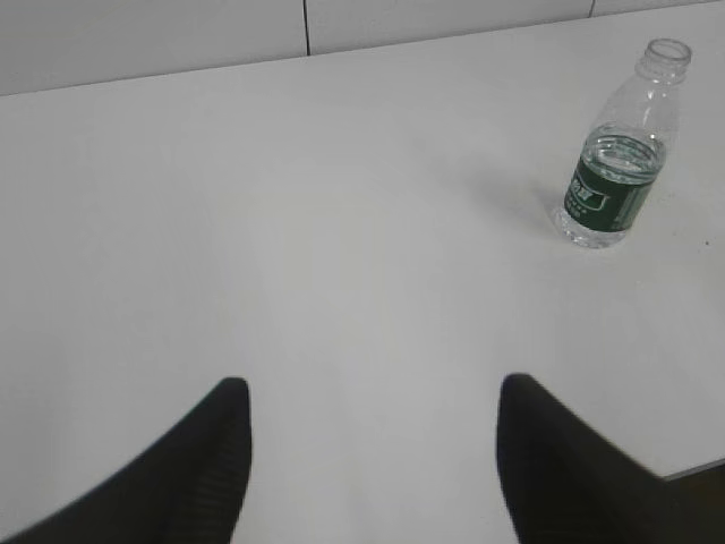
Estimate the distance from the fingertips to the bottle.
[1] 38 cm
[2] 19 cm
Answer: 1
